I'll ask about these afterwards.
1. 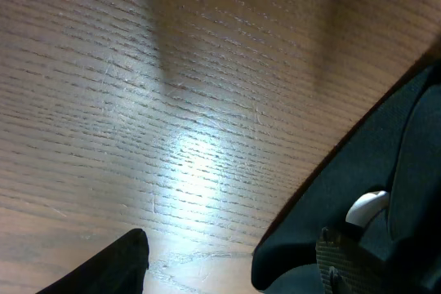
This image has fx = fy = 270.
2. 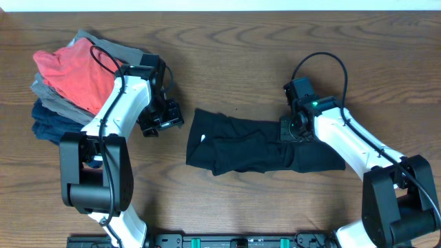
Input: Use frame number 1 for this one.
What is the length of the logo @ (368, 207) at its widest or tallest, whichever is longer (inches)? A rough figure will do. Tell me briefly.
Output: 1 in, roughly.
